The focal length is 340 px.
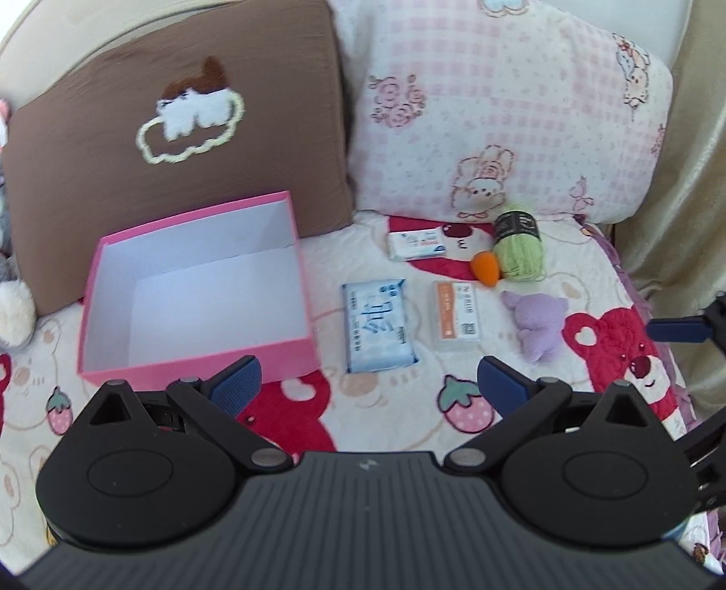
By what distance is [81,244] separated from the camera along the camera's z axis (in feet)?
1.223

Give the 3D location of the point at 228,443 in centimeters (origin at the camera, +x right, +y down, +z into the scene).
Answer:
(-3.0, 3.6, 6.4)

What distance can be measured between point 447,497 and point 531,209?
1.907 ft

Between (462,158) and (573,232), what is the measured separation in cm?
27.4

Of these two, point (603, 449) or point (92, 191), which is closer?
point (603, 449)

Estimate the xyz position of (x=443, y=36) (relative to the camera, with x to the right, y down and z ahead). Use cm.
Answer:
(9.5, -29.7, 32.9)

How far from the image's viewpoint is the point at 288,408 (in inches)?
14.56

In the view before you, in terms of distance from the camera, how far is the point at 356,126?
441 mm

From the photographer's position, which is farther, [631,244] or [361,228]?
[631,244]

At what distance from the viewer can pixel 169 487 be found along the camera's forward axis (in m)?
0.046

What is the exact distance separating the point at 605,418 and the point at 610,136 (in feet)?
1.912

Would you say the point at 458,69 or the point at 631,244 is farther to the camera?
the point at 631,244

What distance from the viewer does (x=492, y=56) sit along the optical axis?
13.80 inches

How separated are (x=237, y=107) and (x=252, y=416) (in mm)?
366

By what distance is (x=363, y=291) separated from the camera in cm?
44.7

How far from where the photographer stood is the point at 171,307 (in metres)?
0.435

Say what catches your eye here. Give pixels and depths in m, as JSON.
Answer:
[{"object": "empty pink box", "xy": [290, 358], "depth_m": 0.335}, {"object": "purple plush", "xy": [538, 324], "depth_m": 0.406}]

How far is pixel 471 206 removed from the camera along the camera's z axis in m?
0.521
